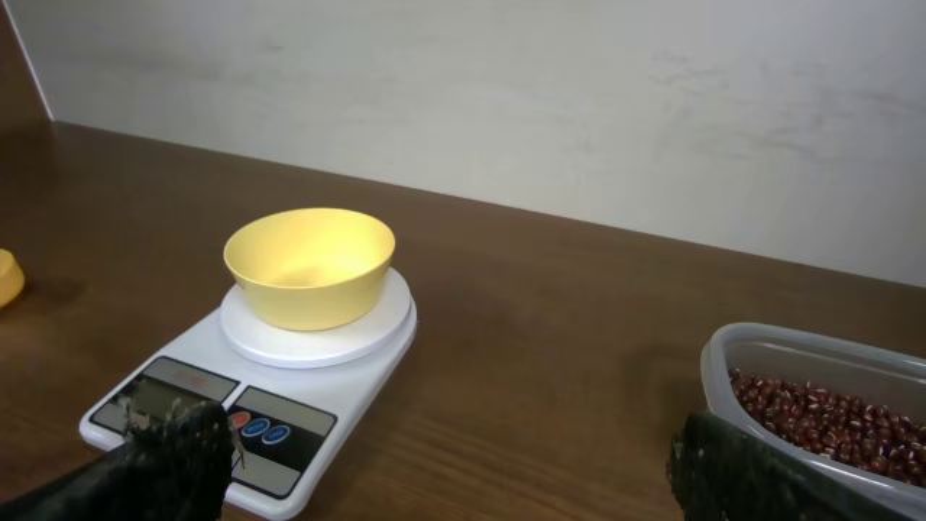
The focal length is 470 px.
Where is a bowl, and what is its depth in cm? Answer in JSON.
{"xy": [310, 255], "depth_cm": 39.4}
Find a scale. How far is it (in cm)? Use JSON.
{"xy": [294, 381], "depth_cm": 30.7}
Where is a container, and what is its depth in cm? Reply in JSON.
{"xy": [865, 371], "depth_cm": 28.7}
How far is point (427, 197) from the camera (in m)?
0.652
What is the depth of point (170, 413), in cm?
28.5
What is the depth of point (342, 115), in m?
0.666
